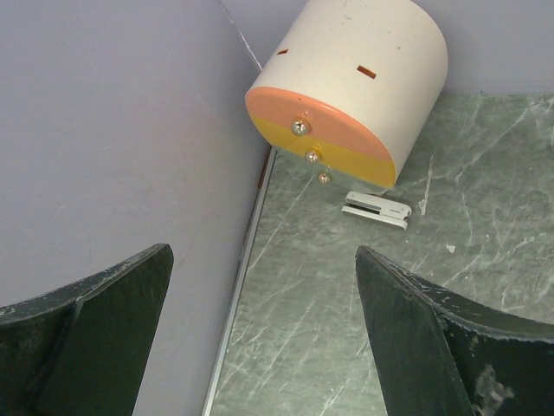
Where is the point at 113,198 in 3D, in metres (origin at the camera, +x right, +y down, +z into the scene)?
(-0.179, -0.013, 0.373)

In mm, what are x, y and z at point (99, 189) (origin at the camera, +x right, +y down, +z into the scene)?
(-186, -22, 356)

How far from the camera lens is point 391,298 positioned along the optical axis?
0.117 meters

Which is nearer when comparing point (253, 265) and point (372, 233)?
point (372, 233)

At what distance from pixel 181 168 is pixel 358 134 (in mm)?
243

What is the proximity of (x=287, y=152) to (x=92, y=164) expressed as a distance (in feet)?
1.003

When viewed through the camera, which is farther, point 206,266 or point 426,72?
point 206,266

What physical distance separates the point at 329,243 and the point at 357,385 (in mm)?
218

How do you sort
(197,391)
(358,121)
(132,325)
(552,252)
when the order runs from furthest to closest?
(197,391) > (552,252) > (358,121) > (132,325)

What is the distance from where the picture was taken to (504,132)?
0.535m

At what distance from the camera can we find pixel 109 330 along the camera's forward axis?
10.2 centimetres

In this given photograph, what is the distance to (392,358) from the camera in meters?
0.116

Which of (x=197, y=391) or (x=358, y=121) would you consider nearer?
(x=358, y=121)

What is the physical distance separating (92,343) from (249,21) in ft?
1.846

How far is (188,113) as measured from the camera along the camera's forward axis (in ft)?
1.546

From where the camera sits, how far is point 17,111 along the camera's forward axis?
0.278m

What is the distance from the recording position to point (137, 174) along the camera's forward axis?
40.0cm

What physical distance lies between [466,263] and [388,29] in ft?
1.123

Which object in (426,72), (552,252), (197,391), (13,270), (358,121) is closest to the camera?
(13,270)

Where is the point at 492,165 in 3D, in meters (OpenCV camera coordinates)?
(0.338, -0.069, 0.525)

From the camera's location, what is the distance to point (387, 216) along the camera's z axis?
20.89 inches

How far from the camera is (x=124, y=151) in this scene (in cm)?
38.0

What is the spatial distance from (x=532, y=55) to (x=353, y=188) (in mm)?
313
